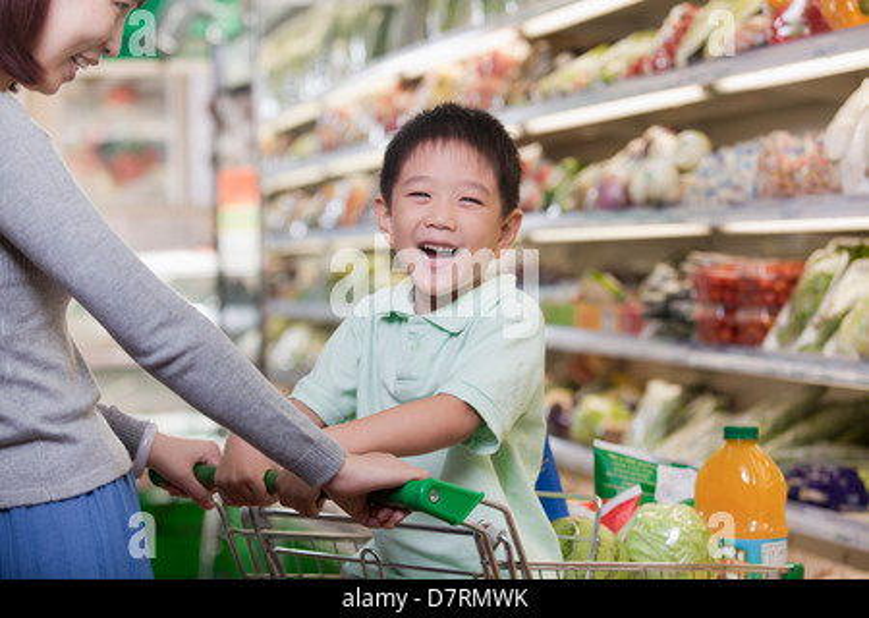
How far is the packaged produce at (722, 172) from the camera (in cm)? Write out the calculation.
Endpoints: (682, 178), (757, 178)
Physical span ≈ 19.6 cm
Apparent span = 757 − 682 = 75 px
Focal length ≈ 1070 px
Depth = focal length × physical span ÷ apparent span = 1070 × 19.6 ÷ 75 = 279.6 cm
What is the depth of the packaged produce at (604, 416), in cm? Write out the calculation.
Endpoints: (570, 419), (631, 418)
Physical span ≈ 19.9 cm
Apparent span = √((631 − 570)² + (419 − 418)²) = 61 px
Depth = focal length × physical span ÷ apparent span = 1070 × 19.9 ÷ 61 = 349.1 cm
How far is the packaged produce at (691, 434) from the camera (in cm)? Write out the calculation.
Endpoints: (721, 398), (667, 460)
Physical span ≈ 24.3 cm
Apparent span = √((721 − 667)² + (460 − 398)²) = 82 px
Depth = focal length × physical span ÷ apparent span = 1070 × 24.3 ÷ 82 = 317.1 cm
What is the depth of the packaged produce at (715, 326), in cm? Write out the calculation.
Endpoints: (694, 323), (736, 323)
Physical span ≈ 11.1 cm
Apparent span = 736 − 694 = 42 px
Depth = focal length × physical span ÷ apparent span = 1070 × 11.1 ÷ 42 = 282.8 cm
